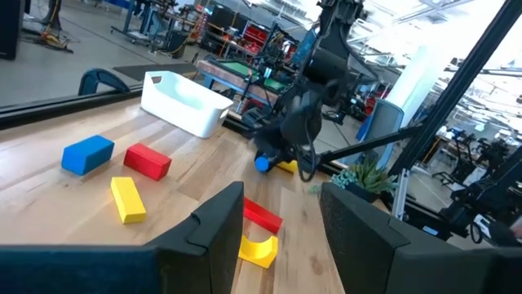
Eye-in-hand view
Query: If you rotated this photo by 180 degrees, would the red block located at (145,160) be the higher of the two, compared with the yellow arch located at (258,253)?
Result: no
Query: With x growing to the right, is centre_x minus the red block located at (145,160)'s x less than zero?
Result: no
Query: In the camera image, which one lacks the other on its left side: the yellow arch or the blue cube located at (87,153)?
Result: the blue cube
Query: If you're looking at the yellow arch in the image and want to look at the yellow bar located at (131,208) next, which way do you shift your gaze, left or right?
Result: left
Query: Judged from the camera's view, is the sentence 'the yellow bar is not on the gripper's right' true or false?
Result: true
